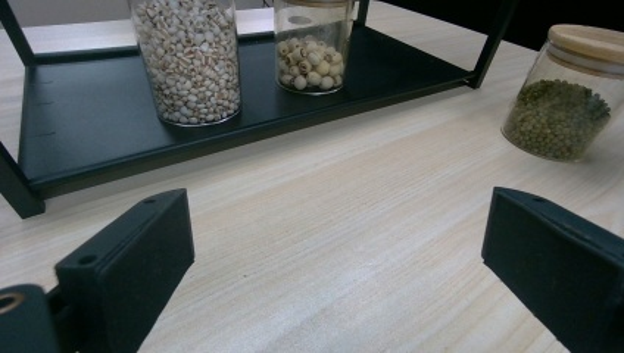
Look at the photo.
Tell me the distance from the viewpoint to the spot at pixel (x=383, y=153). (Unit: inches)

I'd say 9.6 in.

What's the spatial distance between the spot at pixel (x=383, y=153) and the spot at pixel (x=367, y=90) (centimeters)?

My estimate is 9.3 cm.

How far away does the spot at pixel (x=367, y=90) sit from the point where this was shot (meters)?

Somewhere near 0.309 m.

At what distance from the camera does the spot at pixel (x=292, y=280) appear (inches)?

Around 6.1 in.

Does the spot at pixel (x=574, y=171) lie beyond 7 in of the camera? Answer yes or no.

Yes

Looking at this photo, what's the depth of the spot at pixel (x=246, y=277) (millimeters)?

Its depth is about 156 mm.

